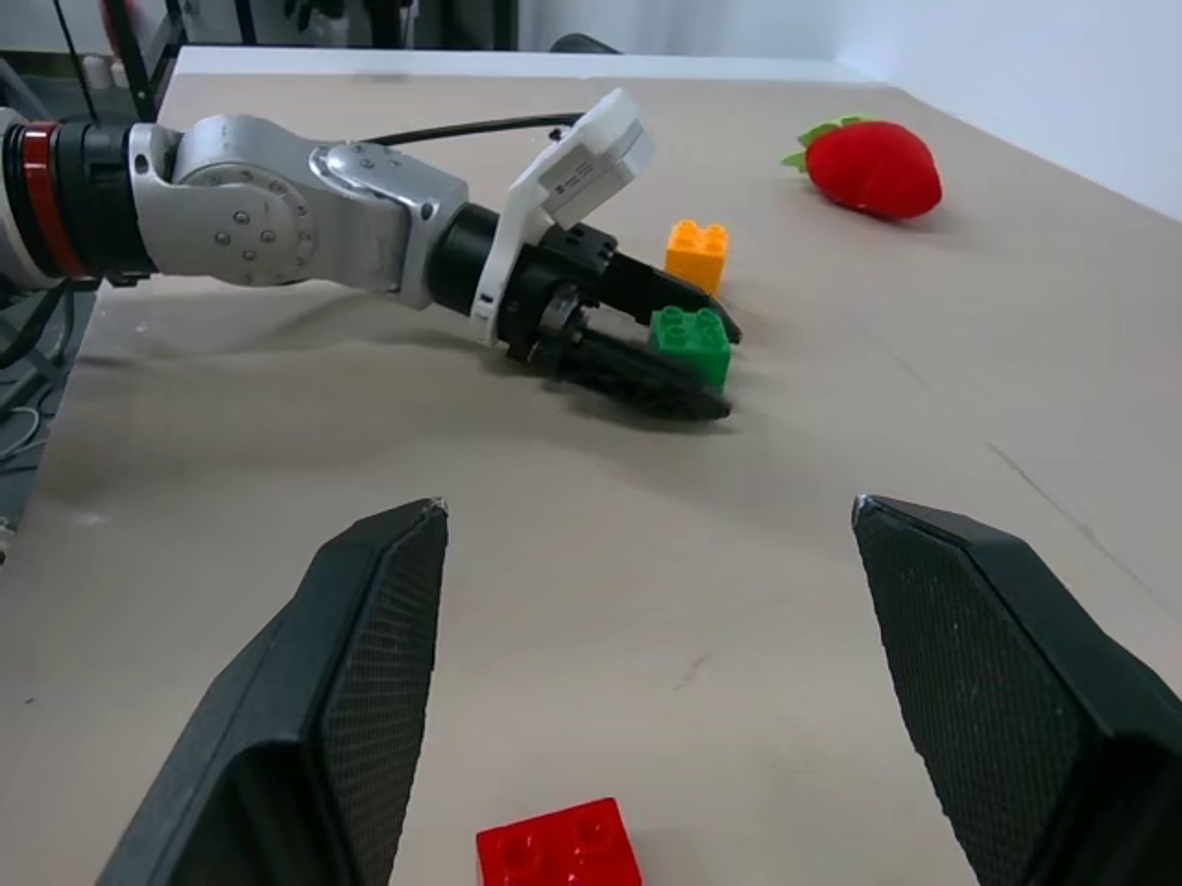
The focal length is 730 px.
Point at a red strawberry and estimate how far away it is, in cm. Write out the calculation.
Pixel: (870, 168)
Edge pixels: (800, 144), (942, 187)
Size in the image = sqrt((942 - 800)^2 + (187 - 144)^2) = 148 px
Real size: about 10.1 cm
Depth = focal length * real size / size in the image = 730 * 10.1 / 148 = 49.8 cm
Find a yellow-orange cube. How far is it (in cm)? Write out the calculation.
Pixel: (697, 255)
Edge pixels: (666, 247), (725, 262)
Size in the image = sqrt((725 - 666)^2 + (262 - 247)^2) = 61 px
Real size: about 3.1 cm
Depth = focal length * real size / size in the image = 730 * 3.1 / 61 = 37.1 cm
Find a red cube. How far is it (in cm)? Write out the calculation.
Pixel: (558, 851)
Edge pixels: (477, 841), (630, 841)
Size in the image = 630 - 477 = 153 px
Real size: about 3.1 cm
Depth = focal length * real size / size in the image = 730 * 3.1 / 153 = 14.8 cm
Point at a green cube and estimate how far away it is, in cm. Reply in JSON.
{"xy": [689, 346], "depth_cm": 30.4}
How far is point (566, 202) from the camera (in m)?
0.293
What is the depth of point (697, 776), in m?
0.193
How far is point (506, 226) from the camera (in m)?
0.292
